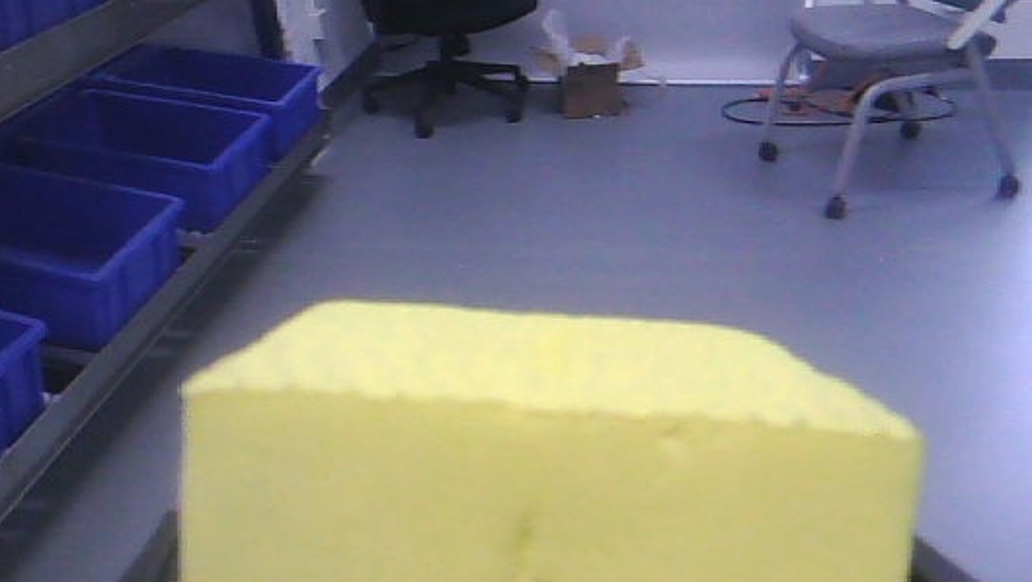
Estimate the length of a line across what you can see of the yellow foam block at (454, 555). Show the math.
Real size ≈ 5.9 cm
Opposite edges: (180, 555), (910, 555)
Apparent size = 910 - 180 = 730 px
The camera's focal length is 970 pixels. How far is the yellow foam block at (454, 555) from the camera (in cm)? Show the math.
Depth = focal length * real size / apparent size = 970 * 5.9 / 730 = 7.8 cm
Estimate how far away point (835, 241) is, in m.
2.51
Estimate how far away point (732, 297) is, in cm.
229.5
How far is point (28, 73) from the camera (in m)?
1.52
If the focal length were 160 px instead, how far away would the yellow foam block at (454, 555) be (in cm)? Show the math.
Depth = focal length * real size / apparent size = 160 * 5.9 / 730 = 1.3 cm
